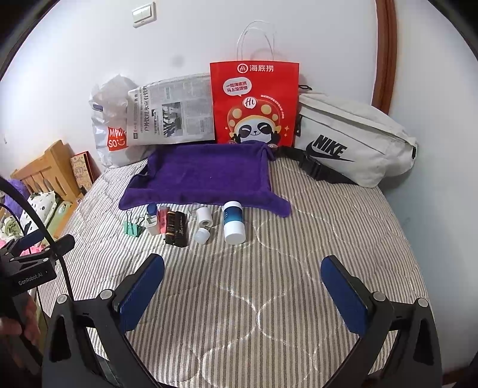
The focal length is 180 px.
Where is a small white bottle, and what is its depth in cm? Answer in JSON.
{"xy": [204, 217], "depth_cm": 32.5}
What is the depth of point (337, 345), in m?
0.172
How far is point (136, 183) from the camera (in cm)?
40.5
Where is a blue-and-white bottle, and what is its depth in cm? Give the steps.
Location: (233, 222)
Edges: (223, 224), (244, 221)
Size in pixels = sqrt((244 - 223)^2 + (224 - 221)^2) = 21 px
Actual size: about 3.6 cm
Distance = focal length * actual size / size in pixels = 180 * 3.6 / 21 = 30.9 cm
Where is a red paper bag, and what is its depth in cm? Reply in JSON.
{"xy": [254, 104], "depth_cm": 43.3}
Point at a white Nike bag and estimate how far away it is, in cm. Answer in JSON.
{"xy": [352, 144], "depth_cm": 36.6}
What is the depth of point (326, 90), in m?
0.457
